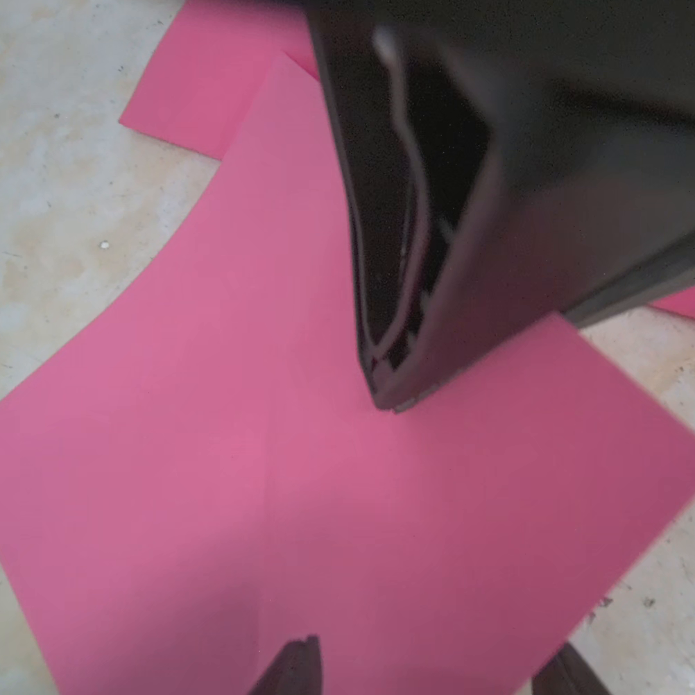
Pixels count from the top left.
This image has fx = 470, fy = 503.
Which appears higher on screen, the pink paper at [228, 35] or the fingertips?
the pink paper at [228, 35]
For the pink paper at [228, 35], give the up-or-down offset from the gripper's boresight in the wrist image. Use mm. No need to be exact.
120 mm up
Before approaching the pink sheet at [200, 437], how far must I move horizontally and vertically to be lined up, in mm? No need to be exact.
68 mm left and 3 mm up
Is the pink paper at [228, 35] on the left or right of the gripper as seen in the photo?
left
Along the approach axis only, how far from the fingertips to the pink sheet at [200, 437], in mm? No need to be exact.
about 65 mm
